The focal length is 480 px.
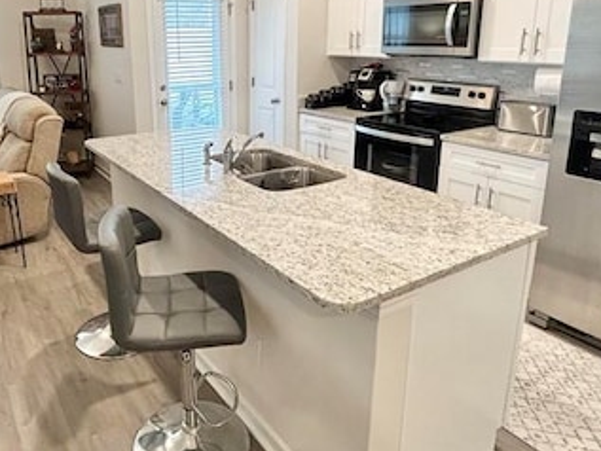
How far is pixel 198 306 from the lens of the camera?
5.47 ft

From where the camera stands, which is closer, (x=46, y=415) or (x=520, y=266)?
(x=520, y=266)

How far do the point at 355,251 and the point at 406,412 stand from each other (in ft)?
1.67

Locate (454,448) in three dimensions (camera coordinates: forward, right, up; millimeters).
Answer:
(1844, 483, -716)

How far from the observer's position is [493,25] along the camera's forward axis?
10.0ft

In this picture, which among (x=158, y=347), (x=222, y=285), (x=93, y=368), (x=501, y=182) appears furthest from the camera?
(x=501, y=182)

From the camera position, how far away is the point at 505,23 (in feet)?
9.85

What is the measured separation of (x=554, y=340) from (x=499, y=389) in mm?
1051

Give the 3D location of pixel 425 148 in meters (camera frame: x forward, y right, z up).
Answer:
(3.17, 0.76, 0.51)

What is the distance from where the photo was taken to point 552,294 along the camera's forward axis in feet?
9.21

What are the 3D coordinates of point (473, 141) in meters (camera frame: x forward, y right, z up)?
(2.97, 0.98, 0.52)

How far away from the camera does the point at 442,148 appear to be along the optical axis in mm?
3112

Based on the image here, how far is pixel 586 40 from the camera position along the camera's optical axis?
2354mm

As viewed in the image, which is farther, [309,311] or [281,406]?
[281,406]

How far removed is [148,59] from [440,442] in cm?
360

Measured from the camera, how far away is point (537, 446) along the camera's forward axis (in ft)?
7.00

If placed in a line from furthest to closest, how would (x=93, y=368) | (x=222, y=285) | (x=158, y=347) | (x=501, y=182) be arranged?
(x=501, y=182), (x=93, y=368), (x=222, y=285), (x=158, y=347)

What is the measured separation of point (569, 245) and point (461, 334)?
4.37 ft

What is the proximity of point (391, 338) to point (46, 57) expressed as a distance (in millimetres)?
5261

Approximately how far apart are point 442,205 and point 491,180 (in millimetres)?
1271

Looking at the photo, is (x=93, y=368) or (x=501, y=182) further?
(x=501, y=182)

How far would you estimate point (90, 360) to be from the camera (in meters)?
2.36

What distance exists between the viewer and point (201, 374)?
2.29 meters
